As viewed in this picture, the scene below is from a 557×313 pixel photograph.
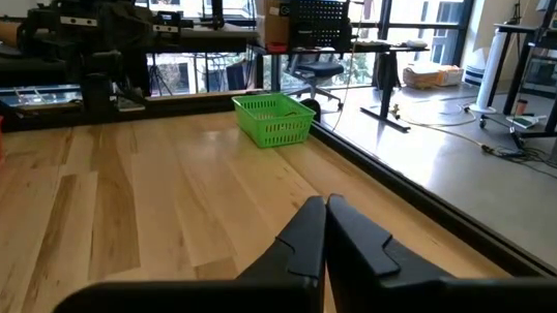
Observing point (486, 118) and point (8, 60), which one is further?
point (486, 118)

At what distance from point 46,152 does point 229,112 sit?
13.75 inches

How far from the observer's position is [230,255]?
33.5 centimetres

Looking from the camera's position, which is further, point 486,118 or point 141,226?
point 486,118

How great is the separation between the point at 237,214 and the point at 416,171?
2.216 metres

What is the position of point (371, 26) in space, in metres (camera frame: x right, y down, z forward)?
(1.224, -1.720, 4.347)

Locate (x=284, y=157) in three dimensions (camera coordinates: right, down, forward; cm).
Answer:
(1.0, 0.2, 54.6)

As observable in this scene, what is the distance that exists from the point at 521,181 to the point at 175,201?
2590 mm

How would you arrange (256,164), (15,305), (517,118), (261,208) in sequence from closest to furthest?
1. (15,305)
2. (261,208)
3. (256,164)
4. (517,118)

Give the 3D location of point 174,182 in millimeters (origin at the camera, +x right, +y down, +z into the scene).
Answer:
(-142, 36, 469)

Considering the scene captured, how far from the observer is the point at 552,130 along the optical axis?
2807 millimetres

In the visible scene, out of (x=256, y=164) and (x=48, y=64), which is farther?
(x=48, y=64)

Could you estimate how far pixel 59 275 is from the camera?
0.309 metres

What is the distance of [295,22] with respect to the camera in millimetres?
2355

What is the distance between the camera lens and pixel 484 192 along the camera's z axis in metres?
2.112

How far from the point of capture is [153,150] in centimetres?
56.2

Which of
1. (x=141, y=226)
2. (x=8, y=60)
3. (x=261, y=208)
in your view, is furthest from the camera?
(x=8, y=60)

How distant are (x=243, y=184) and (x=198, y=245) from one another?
132 millimetres

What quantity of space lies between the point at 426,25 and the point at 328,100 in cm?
208.5

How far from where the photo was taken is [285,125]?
56.9 centimetres

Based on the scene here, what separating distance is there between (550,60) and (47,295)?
15.851ft

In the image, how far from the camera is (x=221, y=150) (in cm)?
56.7

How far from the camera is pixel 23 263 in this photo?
1.053 ft
